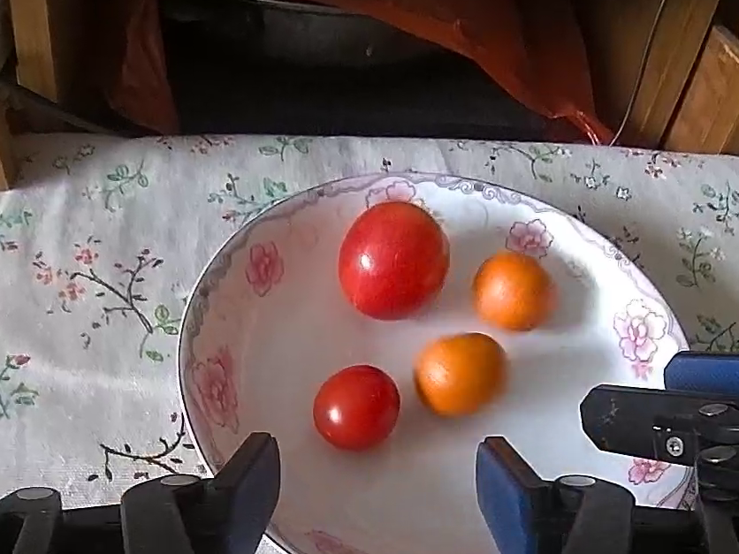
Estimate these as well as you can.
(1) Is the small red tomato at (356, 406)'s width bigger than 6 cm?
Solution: No.
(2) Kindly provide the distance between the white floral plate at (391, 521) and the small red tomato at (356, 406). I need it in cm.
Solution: 4.0 cm.
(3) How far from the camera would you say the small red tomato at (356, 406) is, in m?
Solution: 0.206 m.
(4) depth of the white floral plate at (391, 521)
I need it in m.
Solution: 0.204 m.
